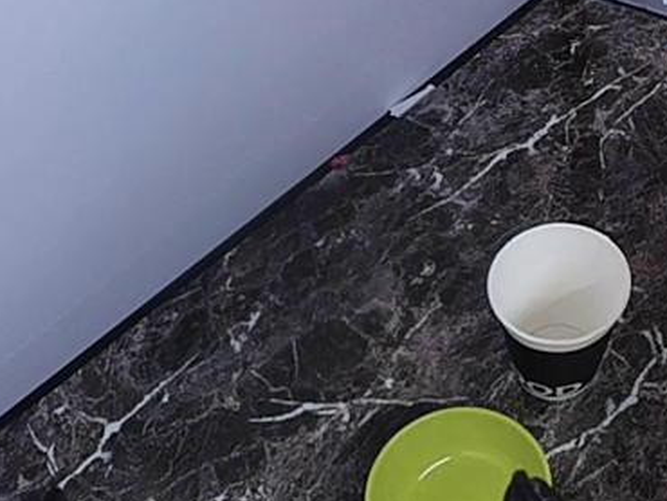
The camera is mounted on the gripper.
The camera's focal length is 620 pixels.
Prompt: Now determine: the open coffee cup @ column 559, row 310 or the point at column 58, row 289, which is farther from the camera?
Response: The point at column 58, row 289 is further away.

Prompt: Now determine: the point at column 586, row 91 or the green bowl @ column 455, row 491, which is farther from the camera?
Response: The point at column 586, row 91 is further away.

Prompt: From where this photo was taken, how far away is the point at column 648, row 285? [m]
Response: Around 0.453 metres.

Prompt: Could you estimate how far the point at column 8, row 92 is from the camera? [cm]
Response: 42.4 centimetres or so.

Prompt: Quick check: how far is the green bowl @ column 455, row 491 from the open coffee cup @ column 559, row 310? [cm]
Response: About 13.8 centimetres, straight-line.

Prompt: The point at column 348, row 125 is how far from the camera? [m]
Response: 0.667 metres, roughly.

